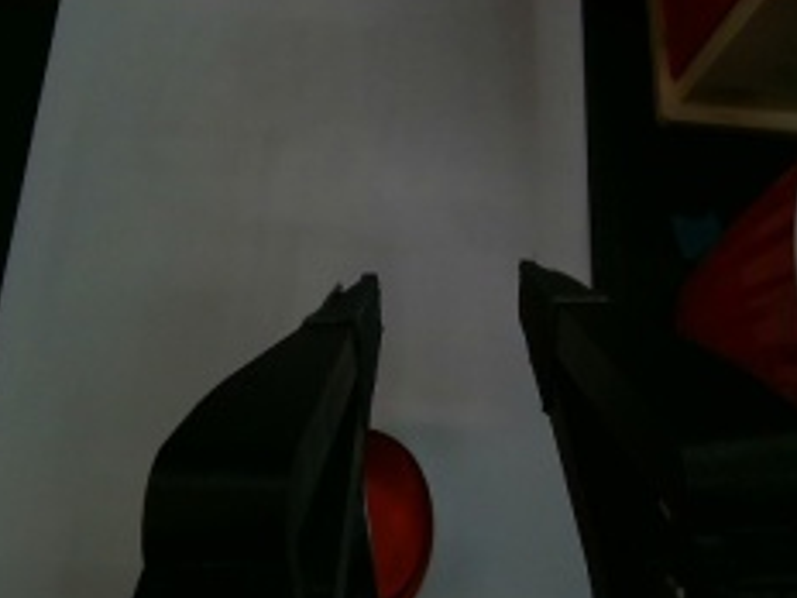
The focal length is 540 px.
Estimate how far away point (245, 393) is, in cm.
8.7
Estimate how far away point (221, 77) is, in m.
0.27
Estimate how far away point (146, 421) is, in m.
0.23
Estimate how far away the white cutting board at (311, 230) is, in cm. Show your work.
True size ≈ 27.1 cm
Edges: (18, 230), (585, 230)
Size in the image = 585 − 18 = 567 px
Distance from the camera = focal length × true size / size in the image = 540 × 27.1 / 567 = 25.8 cm
